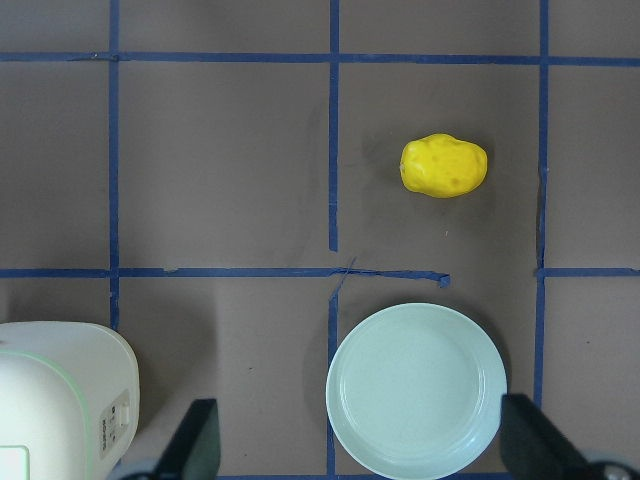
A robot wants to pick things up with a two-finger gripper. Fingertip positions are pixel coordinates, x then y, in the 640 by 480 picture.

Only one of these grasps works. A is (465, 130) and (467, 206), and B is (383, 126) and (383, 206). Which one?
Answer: A

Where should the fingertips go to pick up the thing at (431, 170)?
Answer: [[440, 207], [442, 127]]

